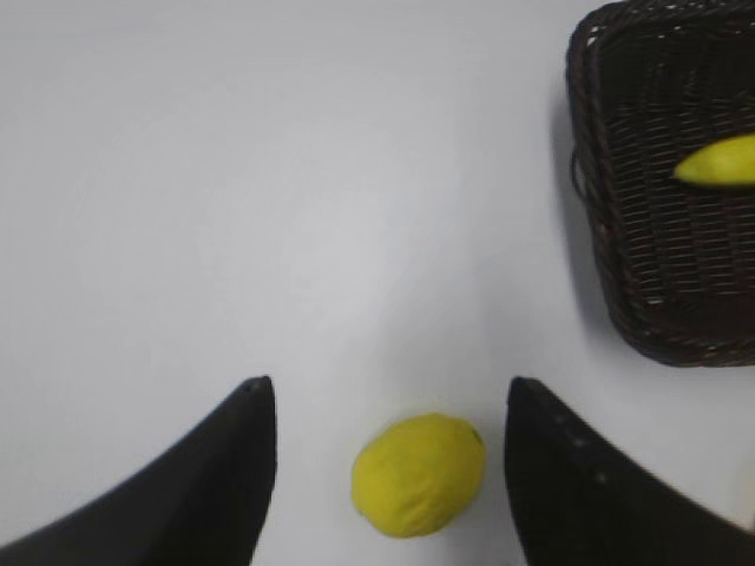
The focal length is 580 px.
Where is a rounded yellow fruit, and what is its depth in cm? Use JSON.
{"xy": [418, 474], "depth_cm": 33.4}
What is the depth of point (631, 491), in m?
0.078
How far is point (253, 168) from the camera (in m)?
0.422
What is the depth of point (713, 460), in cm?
37.1
